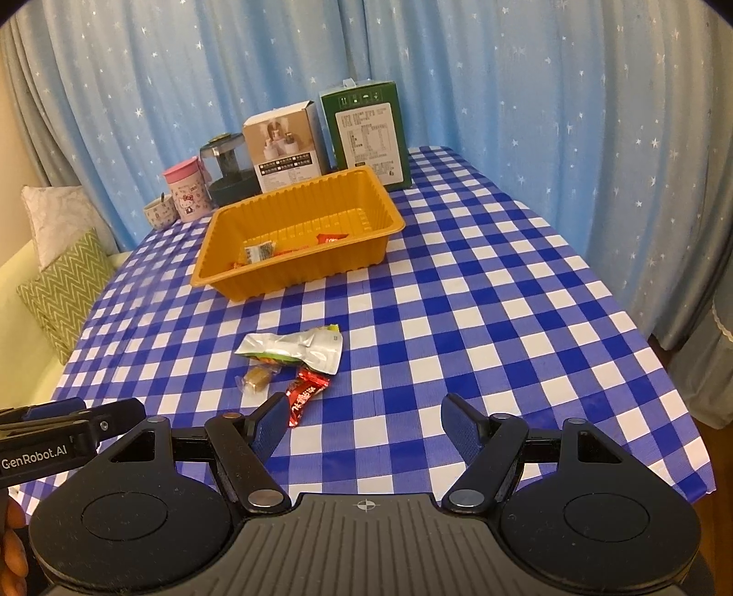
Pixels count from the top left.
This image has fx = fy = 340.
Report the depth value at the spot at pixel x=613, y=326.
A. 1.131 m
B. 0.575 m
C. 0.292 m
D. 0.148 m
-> C.
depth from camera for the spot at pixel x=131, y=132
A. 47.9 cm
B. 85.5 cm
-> B.
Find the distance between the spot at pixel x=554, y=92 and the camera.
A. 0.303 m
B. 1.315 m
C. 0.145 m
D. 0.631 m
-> D.
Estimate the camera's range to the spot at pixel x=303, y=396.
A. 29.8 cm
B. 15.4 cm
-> A.
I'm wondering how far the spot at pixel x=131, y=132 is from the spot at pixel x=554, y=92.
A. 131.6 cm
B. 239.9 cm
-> A.
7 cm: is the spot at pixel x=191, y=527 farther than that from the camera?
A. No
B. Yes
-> A.
